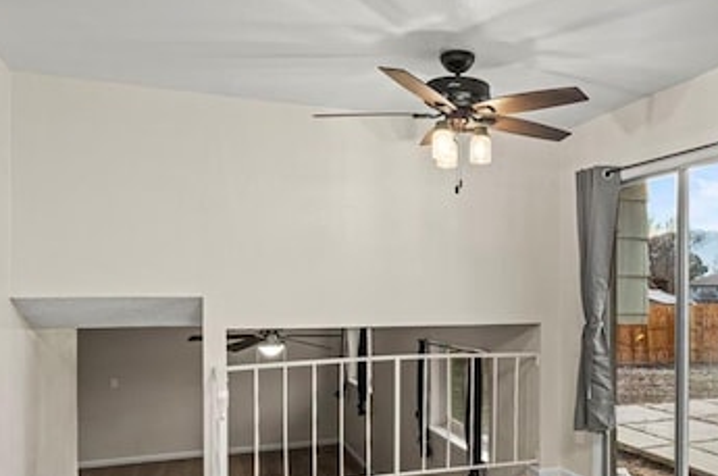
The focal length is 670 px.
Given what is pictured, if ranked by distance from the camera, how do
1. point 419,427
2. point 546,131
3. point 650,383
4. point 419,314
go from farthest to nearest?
point 419,427 > point 419,314 > point 650,383 > point 546,131

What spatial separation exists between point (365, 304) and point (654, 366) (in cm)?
195

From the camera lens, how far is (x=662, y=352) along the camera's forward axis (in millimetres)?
3878

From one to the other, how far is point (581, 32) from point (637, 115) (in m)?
1.32

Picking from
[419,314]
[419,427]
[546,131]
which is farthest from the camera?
[419,427]

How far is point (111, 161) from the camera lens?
167 inches

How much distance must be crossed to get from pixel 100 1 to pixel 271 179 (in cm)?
166

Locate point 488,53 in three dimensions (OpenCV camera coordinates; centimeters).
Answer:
(65, -91, 333)

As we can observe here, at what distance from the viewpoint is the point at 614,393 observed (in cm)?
424

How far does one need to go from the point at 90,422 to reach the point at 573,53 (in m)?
7.32

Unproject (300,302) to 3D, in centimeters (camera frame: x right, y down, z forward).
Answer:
(-36, 43, 449)

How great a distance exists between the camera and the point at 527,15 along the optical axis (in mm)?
2845

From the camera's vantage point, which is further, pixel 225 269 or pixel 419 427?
pixel 419 427

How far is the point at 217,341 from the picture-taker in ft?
14.3

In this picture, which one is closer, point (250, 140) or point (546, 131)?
point (546, 131)

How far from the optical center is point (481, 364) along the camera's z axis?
5641mm

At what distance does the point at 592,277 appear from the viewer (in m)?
4.25

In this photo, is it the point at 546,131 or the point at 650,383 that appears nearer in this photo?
the point at 546,131

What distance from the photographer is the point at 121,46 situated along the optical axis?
359cm

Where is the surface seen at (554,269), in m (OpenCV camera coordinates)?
(1.50, 0.24, 4.93)

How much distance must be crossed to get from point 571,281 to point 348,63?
2.34m

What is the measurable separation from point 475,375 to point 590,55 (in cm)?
327

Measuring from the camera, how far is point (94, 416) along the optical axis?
8.42 meters
